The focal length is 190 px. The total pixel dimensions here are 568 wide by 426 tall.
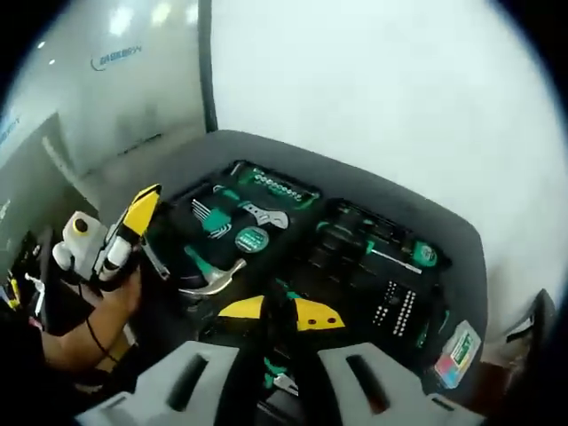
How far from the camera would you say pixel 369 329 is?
0.617 ft

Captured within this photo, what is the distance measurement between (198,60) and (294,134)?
25.92 inches

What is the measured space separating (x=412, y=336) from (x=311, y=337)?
226mm

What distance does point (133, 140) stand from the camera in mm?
611

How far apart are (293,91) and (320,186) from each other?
37.9cm

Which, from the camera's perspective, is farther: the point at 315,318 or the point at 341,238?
the point at 341,238

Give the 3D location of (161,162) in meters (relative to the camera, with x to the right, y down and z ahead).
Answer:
(-0.439, -0.182, 0.570)

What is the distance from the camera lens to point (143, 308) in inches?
7.95

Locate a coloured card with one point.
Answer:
(453, 355)

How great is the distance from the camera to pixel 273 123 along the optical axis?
26.99 inches

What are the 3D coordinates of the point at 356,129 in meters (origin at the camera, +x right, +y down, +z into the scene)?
(0.229, -0.257, 0.505)

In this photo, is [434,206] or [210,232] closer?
[210,232]

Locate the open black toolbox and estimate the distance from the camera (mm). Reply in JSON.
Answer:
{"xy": [312, 232], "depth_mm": 318}

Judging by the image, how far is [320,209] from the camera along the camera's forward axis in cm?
35.7

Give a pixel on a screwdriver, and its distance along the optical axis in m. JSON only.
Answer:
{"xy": [399, 259], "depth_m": 0.266}

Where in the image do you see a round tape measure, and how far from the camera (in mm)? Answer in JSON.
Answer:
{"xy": [252, 240], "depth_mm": 295}

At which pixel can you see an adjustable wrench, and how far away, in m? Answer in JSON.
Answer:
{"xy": [264, 214], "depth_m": 0.344}

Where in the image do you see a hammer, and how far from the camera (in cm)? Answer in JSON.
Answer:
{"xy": [211, 282], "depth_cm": 24.0}

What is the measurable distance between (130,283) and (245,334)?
0.27 m

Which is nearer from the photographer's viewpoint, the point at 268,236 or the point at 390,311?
the point at 390,311

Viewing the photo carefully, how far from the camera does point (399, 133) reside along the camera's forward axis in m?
0.42

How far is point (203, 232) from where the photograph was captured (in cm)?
31.0

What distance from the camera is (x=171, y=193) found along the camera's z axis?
1.323 feet
